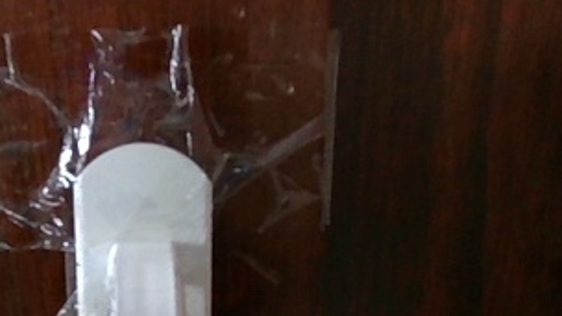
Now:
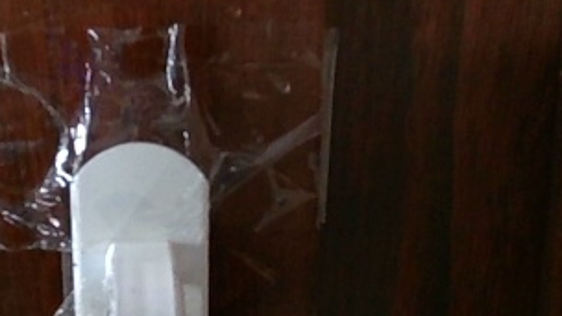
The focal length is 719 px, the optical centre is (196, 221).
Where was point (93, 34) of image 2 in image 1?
[97, 35]
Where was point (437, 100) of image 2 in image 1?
[470, 111]
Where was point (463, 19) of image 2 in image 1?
[499, 23]
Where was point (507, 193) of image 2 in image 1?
[545, 211]
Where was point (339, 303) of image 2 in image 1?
out of view
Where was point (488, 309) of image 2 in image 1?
out of view
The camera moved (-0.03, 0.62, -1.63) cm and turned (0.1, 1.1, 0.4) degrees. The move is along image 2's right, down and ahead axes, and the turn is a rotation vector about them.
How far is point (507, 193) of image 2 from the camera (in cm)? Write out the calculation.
In image 1: (545, 211)
Lens distortion: small
Corrected for the turn = (545, 211) rotated by (-0.1, -1.1, -0.4) degrees = (528, 210)
Disparity in x = 528 - 507 = 21 px
Pixels from centre = 528 - 196 = 332 px
Depth = (focal length * move right - pixels from centre * move ahead) / disparity = (719 * (-0.03) - 332 * (-1.63)) / 21 = (-21.57 - (-541.16)) / 21 = 519.59 / 21 = 24.7 cm
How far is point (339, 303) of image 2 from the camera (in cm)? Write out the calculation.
In image 1: out of view, so can't triangulate
Depth by eye: about 24.8 cm
